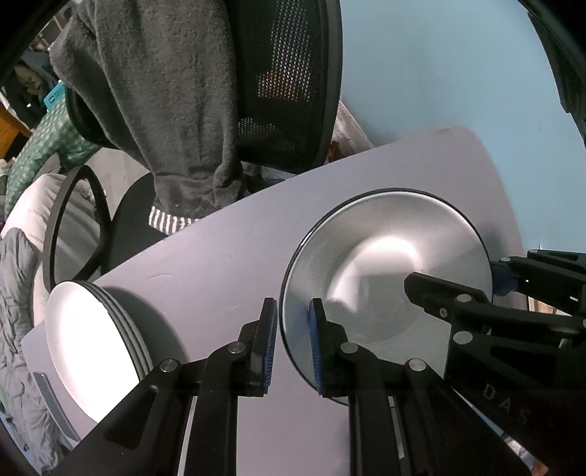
Of the two, the point at (304, 409) and the point at (345, 350), which one is farther back? Answer: the point at (304, 409)
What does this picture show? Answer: It shows a black gripper at a grey table holding a round, glossy object with a dark rim, with a chair and a draped cloth behind.
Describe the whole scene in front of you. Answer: A black gripper is at a grey table, with a round, shiny grey-white object between its jaws and a stack of round white items with dark rims off to the left. Behind the table is a black mesh-backed chair with a grey cloth draped over it, next to a pale blue wall. Rumpled fabric and other household clutter can be seen along the left side.
Which one is more distant from the lens: the point at (275, 362) or the point at (357, 208)? Answer: the point at (275, 362)
Tell me whether the point at (473, 259) is closer to the camera than the grey table near (220, 256). Answer: yes
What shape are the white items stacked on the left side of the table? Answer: They are round and flat, like discs.
I need to know: is the point at (385, 268) over 7 cm from the camera? Answer: yes
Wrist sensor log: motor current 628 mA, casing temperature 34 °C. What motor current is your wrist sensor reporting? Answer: The motor current is 628 mA.
